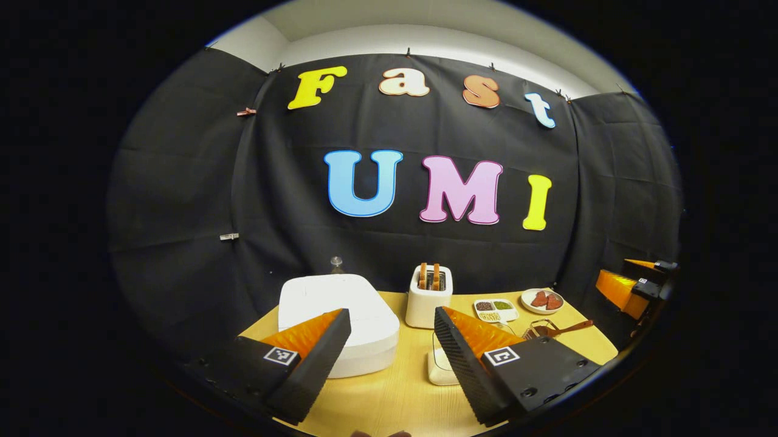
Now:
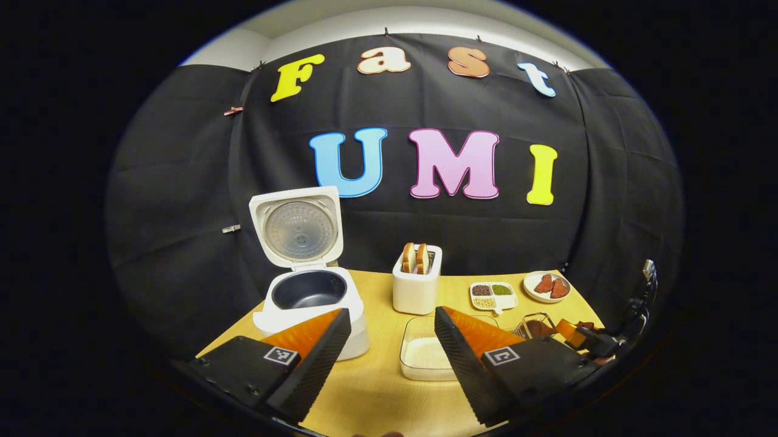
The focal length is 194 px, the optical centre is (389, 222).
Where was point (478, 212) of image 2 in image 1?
[480, 236]
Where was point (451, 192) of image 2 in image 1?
[457, 217]
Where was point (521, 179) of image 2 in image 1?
[519, 207]
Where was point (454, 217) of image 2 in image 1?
[458, 241]
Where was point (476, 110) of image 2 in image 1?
[484, 140]
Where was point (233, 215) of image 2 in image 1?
[232, 223]
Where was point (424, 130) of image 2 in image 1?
[437, 157]
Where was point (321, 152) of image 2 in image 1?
[335, 169]
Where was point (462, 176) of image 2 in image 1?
[468, 203]
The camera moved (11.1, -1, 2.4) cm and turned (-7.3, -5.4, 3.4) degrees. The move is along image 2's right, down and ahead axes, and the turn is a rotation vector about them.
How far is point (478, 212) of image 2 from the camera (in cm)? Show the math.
Match in image 1: (480, 236)
Lens distortion: too large to triangulate
Depth by eye: about 69.3 cm
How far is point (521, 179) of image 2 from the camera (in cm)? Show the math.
Match in image 1: (519, 207)
Lens distortion: too large to triangulate
Depth by eye: about 61.2 cm
